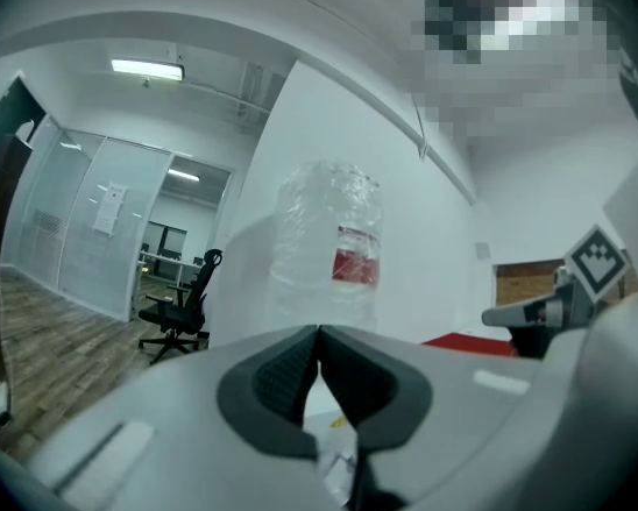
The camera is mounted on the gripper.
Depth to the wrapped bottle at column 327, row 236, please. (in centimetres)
Estimated at 31.4 cm.
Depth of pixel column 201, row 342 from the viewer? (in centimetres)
About 175.1 cm.
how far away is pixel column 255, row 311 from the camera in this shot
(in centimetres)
About 48.7 cm.
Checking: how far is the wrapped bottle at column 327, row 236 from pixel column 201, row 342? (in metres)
I get 2.274 m.
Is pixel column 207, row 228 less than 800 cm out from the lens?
Yep
